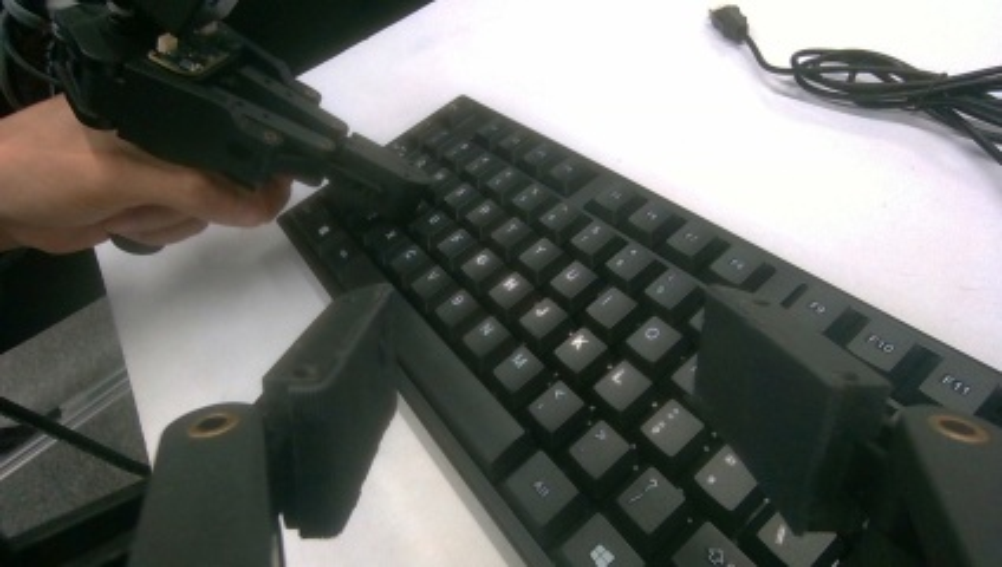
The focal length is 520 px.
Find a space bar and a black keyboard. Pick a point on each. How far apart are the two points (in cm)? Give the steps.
Space bar: at (480, 424), depth ≈ 16.3 cm
Black keyboard: at (551, 265), depth ≈ 19.7 cm
Offset across the image ≈ 5.8 cm
Depth offset = 19.7 - 16.3 = 3.4 cm
Total distance = √(offset across the image² + depth offset²) = √(5.8² + 3.4²) = 6.7 cm
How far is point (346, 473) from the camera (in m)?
0.07
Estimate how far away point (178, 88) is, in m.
0.18
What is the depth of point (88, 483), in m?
1.00
